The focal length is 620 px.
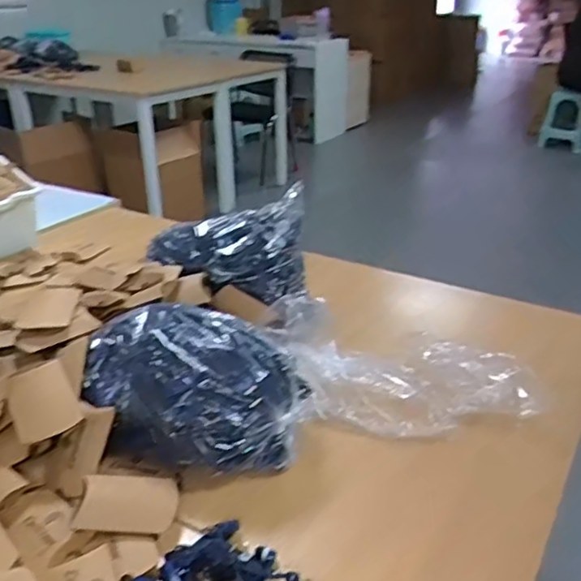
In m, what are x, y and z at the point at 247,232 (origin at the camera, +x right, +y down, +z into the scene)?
(-0.059, -0.081, 0.860)

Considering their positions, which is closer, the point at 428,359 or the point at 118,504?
the point at 118,504

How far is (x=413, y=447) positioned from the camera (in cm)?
67.9

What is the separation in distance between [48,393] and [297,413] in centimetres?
24.9

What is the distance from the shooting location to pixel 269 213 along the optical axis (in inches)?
35.17

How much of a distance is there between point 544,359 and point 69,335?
835 millimetres

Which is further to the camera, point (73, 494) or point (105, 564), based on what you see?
point (73, 494)

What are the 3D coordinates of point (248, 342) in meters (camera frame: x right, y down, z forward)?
(-0.041, 0.051, 0.605)

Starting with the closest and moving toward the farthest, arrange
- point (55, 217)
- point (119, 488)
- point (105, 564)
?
point (105, 564)
point (119, 488)
point (55, 217)

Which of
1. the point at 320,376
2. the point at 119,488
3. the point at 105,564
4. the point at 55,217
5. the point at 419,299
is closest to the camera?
the point at 105,564

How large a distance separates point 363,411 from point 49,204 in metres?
1.034

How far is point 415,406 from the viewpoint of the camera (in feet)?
2.253

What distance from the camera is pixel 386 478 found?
0.689 meters

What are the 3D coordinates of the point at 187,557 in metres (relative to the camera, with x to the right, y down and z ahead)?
(-0.082, 0.212, 0.492)

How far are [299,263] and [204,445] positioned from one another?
14.43 inches

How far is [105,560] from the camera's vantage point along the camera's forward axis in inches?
19.91

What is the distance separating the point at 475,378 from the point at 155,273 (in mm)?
421

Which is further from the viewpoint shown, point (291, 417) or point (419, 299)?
point (419, 299)

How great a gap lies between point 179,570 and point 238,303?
39.7 cm

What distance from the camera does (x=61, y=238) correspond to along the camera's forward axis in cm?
119.9

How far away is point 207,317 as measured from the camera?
0.639m

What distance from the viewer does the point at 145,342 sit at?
2.069ft

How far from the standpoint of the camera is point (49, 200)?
1421 mm
